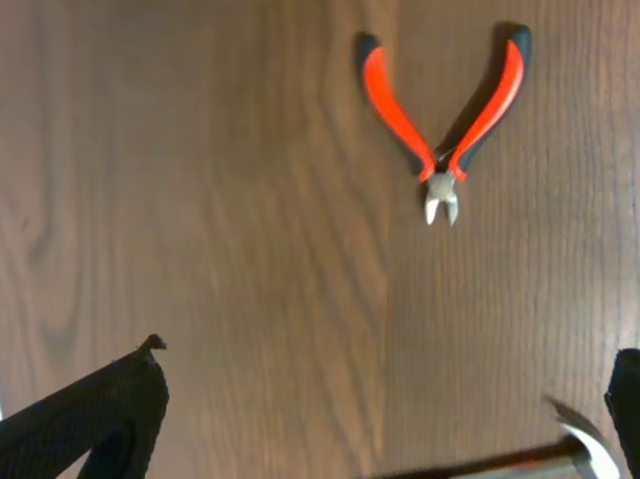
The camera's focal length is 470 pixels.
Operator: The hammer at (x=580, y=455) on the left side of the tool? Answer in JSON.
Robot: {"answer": false}
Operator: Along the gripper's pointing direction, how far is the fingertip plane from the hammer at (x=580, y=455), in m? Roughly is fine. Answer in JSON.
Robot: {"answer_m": 0.13}
